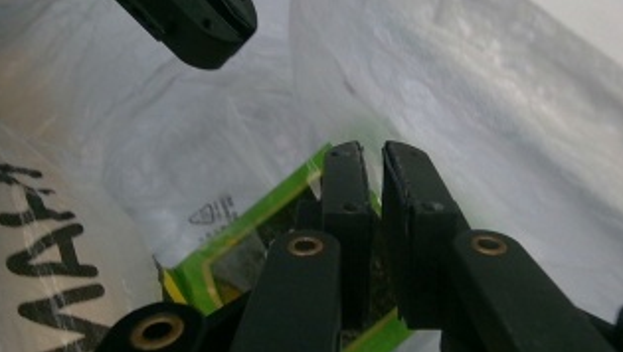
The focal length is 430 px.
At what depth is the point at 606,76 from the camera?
22.6 cm

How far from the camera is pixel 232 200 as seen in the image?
27.7 centimetres

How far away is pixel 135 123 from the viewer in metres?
0.328

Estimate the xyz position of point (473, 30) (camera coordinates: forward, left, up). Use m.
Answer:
(0.263, -0.103, 0.092)

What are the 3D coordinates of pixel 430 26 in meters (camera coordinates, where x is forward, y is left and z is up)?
(0.275, -0.078, 0.098)

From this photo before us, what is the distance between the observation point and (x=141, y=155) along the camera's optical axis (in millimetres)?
318

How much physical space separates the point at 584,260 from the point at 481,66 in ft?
0.406

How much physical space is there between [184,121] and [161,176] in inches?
1.67

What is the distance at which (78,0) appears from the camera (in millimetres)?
355

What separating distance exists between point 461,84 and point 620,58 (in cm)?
8.8

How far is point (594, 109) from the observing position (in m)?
0.221

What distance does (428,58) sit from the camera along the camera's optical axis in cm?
26.6

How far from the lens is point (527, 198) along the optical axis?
21.6 cm

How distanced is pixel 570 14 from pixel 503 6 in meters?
0.040

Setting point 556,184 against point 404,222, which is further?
point 556,184

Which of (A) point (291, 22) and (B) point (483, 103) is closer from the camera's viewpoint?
(B) point (483, 103)

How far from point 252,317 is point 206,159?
0.251 meters

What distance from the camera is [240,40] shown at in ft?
0.461

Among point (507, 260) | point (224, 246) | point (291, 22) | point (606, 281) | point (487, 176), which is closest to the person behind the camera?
point (507, 260)

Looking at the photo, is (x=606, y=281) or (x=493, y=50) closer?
(x=606, y=281)

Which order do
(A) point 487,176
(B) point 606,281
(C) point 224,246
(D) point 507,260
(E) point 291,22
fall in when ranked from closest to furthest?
(D) point 507,260, (B) point 606,281, (A) point 487,176, (C) point 224,246, (E) point 291,22

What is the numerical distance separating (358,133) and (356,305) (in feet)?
0.640

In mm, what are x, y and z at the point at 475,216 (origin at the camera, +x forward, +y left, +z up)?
(221, -87, -21)
